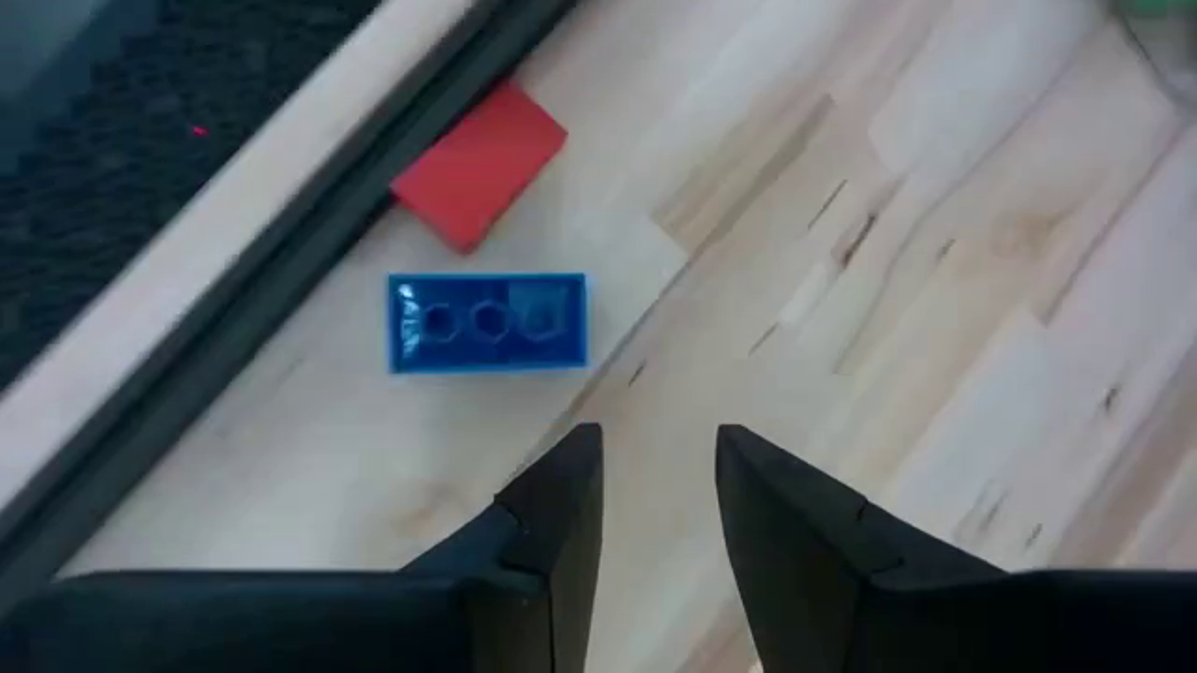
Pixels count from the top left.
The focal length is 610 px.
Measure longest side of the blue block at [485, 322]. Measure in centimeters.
My estimate is 6.4 centimetres.
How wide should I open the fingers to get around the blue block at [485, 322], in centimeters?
Just about 3.1 centimetres.
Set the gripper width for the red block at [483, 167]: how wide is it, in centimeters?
Best guess: 3.0 centimetres.
